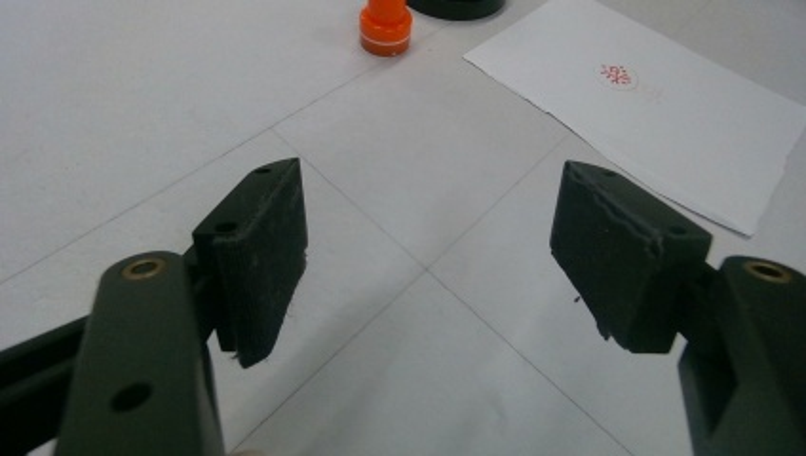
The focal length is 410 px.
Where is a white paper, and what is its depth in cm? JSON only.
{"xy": [687, 124], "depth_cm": 19.8}
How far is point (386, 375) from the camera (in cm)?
12.6
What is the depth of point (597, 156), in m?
0.182
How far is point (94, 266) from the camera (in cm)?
13.6
